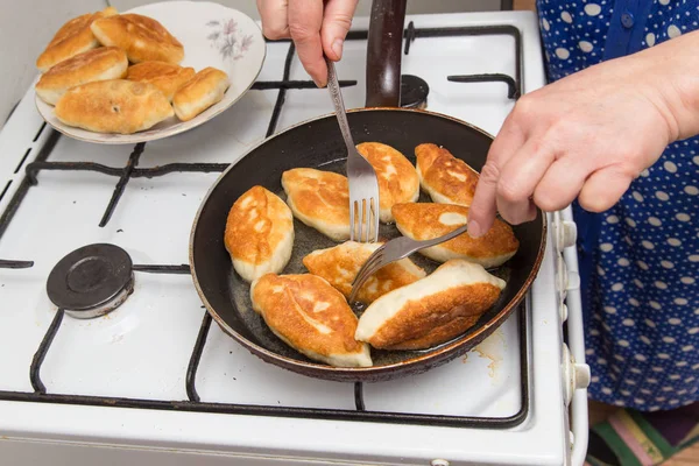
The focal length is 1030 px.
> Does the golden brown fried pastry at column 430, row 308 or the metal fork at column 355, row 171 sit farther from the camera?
the metal fork
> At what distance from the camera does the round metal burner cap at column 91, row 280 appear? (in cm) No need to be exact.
78 cm
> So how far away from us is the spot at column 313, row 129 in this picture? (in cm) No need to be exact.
84 cm
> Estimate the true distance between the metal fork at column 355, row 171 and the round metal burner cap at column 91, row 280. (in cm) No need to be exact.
22 cm
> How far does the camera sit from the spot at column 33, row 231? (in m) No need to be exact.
0.85 m
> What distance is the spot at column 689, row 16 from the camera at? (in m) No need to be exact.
0.78 m
